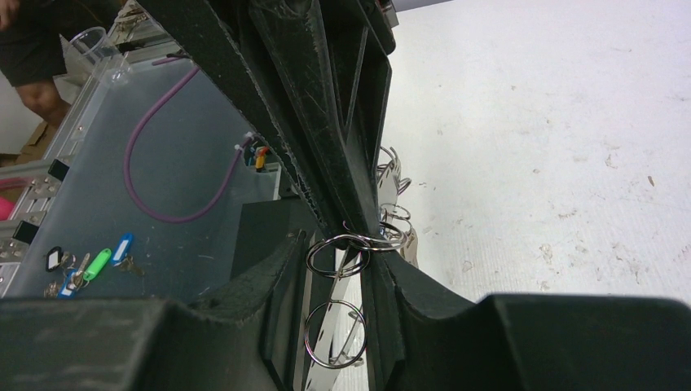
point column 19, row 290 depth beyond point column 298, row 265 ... 40 cm
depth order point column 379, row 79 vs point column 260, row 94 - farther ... Point column 379, row 79
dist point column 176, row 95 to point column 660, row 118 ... 73 cm
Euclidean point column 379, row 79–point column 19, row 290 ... 64 cm
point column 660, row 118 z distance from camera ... 40 cm
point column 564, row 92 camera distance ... 45 cm
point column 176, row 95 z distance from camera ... 66 cm
